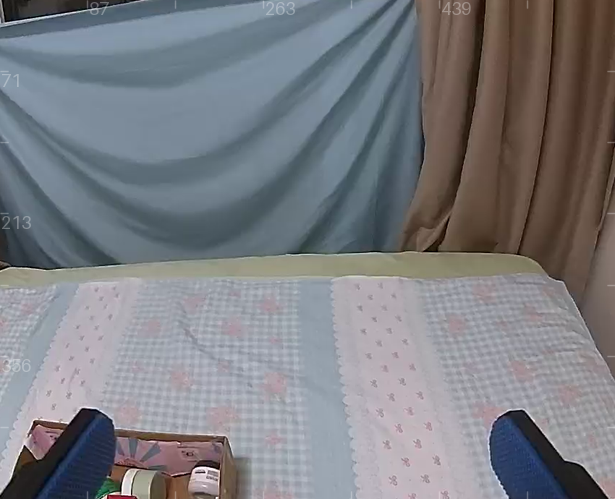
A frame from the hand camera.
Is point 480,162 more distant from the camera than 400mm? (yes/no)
yes

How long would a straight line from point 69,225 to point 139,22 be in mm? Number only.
598

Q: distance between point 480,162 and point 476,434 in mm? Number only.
523

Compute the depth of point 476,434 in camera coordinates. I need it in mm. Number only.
572

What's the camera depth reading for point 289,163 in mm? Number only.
1069

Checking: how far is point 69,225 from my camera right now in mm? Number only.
1134

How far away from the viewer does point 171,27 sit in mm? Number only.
871

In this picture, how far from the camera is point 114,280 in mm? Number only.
911

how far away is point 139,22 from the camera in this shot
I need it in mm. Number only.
859

